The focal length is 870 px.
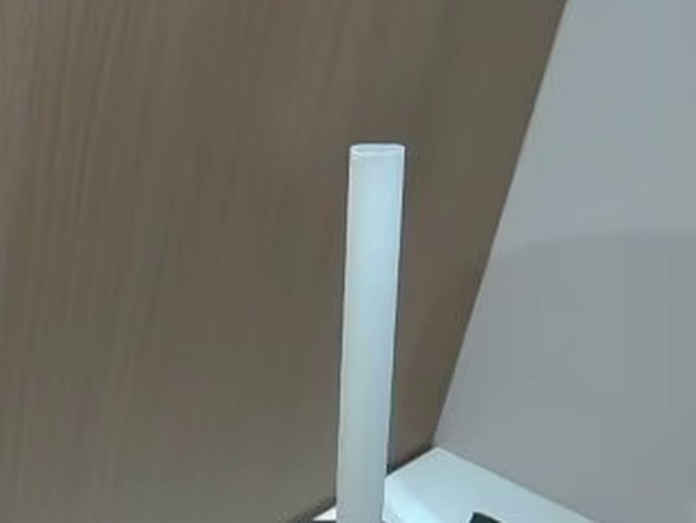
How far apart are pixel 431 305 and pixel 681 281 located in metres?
0.190

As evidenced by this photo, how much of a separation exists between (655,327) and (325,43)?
38.1 cm

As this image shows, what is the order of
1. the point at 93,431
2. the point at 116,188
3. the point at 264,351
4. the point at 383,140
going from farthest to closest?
1. the point at 383,140
2. the point at 264,351
3. the point at 93,431
4. the point at 116,188

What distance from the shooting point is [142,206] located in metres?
0.375

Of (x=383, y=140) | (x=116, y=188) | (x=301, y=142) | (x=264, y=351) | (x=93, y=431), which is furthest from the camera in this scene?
(x=383, y=140)

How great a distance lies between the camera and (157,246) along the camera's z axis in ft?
1.288

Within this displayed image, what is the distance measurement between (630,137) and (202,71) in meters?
0.411

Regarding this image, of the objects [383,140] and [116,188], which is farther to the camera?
[383,140]

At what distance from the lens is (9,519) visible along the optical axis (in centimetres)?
36.6

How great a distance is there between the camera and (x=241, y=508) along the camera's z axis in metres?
0.543

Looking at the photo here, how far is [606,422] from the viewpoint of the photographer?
71.4 centimetres

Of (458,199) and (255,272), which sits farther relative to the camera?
(458,199)

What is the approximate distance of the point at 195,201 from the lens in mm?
404

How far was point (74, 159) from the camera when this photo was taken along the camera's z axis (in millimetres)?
336

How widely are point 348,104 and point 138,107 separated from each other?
0.159 metres

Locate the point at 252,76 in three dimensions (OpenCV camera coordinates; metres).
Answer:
(-0.044, -0.085, 0.412)

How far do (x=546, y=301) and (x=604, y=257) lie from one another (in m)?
0.060

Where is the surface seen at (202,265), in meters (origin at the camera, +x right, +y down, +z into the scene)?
(-0.071, 0.003, 0.424)

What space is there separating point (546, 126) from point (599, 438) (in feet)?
0.847

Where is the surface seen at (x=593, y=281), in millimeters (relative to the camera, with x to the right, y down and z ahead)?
(197, 17, 710)

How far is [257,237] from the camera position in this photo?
45.5 centimetres

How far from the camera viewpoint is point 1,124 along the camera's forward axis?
0.998ft

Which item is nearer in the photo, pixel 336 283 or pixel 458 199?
pixel 336 283
